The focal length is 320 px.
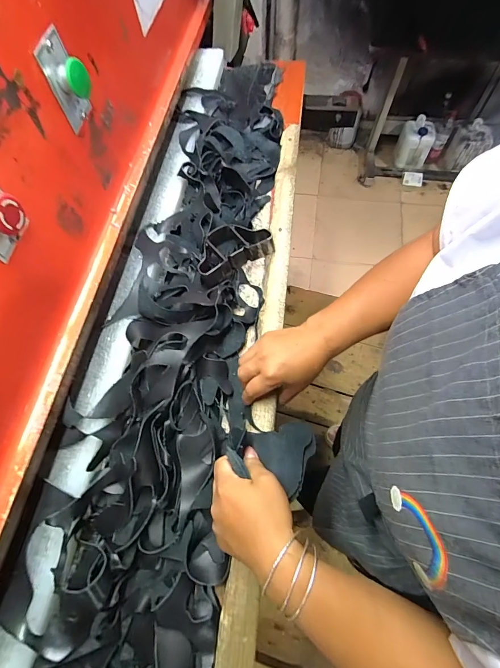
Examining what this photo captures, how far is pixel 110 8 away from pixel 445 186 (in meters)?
2.040

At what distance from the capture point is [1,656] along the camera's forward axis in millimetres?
344

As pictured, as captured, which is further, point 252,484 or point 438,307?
point 252,484

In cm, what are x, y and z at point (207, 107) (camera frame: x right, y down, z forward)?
(-9.5, -50.9, 72.9)

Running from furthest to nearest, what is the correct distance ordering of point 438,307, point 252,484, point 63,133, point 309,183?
point 309,183 > point 63,133 > point 252,484 > point 438,307

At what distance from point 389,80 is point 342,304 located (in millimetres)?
2198

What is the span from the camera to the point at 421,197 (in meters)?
1.925

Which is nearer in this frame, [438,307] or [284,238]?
[438,307]

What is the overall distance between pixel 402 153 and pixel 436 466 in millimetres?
2238

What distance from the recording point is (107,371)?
476 millimetres

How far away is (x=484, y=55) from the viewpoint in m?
1.336

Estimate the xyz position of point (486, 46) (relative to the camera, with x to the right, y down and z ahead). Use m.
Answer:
(0.953, -1.159, 1.308)

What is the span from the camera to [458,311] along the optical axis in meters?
0.241

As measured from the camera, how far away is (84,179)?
0.452 m

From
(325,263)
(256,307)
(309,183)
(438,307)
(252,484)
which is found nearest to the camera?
(438,307)

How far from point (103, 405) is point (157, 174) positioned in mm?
470

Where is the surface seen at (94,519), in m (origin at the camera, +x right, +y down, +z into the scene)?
(-0.202, 0.240, 0.420)

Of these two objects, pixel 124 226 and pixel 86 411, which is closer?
pixel 86 411

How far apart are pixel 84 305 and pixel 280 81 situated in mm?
735

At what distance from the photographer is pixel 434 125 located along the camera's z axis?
1.874 metres

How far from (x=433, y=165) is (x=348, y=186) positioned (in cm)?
49.9

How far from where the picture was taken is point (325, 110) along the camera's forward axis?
81.9 centimetres

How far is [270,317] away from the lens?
48.3 cm
